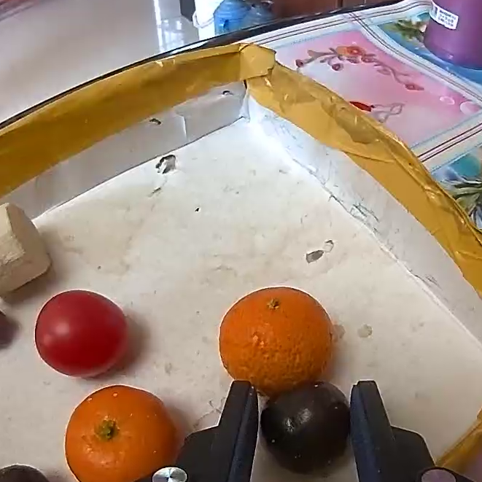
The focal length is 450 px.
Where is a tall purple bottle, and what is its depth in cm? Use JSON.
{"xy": [478, 26], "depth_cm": 27.0}
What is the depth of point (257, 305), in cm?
13.3
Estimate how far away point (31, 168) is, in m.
0.17
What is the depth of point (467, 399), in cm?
14.3
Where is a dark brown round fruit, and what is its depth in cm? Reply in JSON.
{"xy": [304, 421], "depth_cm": 11.9}
